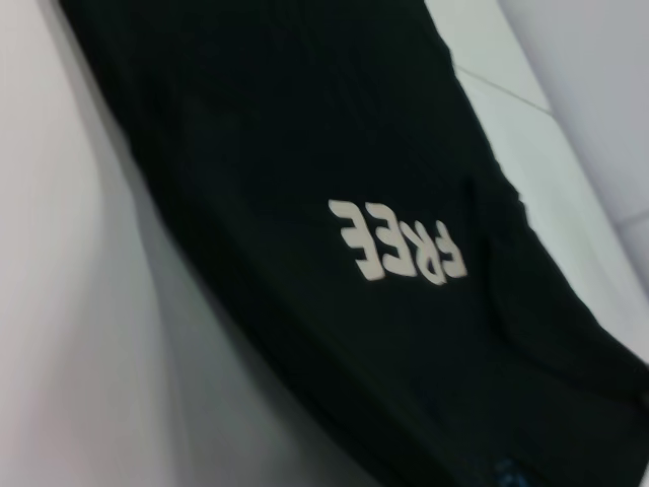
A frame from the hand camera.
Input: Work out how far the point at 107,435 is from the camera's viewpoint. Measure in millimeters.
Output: 213 mm
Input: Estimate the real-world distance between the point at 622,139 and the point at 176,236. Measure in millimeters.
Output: 873 mm
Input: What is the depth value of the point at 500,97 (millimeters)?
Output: 811 mm
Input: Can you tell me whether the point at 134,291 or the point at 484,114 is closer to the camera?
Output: the point at 134,291
